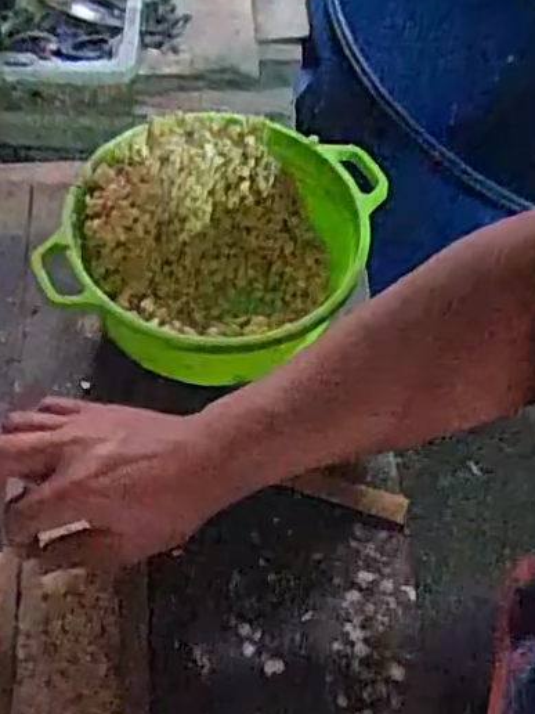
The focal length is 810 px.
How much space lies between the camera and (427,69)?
5.010ft

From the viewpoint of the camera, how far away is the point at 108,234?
0.591m

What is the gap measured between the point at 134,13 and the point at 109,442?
23.34 inches

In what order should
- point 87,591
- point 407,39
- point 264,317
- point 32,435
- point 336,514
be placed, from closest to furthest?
point 32,435 < point 87,591 < point 336,514 < point 264,317 < point 407,39

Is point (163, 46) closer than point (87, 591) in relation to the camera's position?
No

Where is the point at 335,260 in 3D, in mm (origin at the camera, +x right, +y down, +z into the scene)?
(51, -73, 636)

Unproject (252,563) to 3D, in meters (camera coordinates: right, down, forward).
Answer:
(-0.010, 0.139, 0.538)

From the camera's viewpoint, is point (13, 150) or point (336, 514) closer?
point (336, 514)

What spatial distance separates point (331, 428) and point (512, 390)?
0.323 ft

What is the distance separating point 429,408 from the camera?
451 mm

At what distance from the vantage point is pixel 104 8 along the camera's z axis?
2.865 ft

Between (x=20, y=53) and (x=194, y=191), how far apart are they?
0.315 metres

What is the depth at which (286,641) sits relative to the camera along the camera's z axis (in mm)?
510

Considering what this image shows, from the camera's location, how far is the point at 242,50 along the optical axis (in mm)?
902

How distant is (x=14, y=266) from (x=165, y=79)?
296mm

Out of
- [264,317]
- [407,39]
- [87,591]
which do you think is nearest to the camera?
[87,591]

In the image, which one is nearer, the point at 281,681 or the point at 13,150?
the point at 281,681

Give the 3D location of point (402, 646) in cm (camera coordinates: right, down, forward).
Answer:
(8.6, 18.4, 50.9)

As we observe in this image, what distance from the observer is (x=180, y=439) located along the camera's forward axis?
46.1 cm

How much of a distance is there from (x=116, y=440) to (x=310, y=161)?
0.287 m

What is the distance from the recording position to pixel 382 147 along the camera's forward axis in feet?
3.235

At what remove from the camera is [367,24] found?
54.93 inches

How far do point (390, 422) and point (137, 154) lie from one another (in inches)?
11.43
